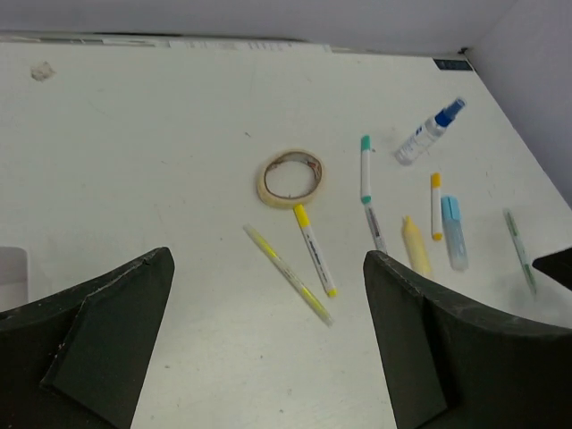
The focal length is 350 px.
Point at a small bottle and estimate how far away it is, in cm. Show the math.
Position in the image: (433, 129)
Endpoints: (397, 161), (464, 100)
Size in the image = √((464 - 397)² + (161 - 100)²) = 91 px
Actual size ≈ 13.0 cm
Depth = focal length × actual size / size in the image = 350 × 13.0 / 91 = 50.0 cm
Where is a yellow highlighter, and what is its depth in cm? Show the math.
Position in the image: (315, 250)
Endpoints: (297, 205), (333, 296)
Size in the image = √((333 - 297)² + (296 - 205)²) = 98 px
Actual size ≈ 12.4 cm
Depth = focal length × actual size / size in the image = 350 × 12.4 / 98 = 44.3 cm
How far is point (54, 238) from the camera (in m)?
0.356
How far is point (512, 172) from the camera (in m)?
0.654
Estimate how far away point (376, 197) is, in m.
0.517
